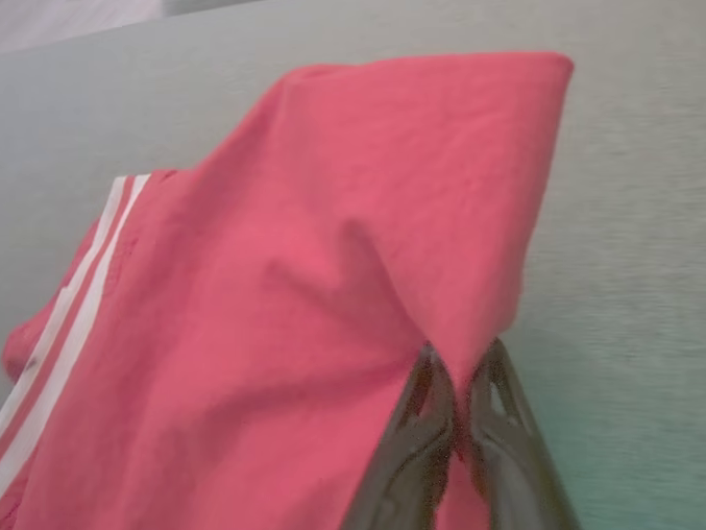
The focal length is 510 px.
(1) Is it the case that pixel (20, 314) is closer to the camera than pixel (11, 64)?
Solution: Yes
(2) Is it the case that pixel (43, 6) is closer to the camera than pixel (654, 188)?
Solution: No
(3) Is it the case that pixel (355, 96) is closer to the camera than pixel (674, 67)?
Solution: Yes
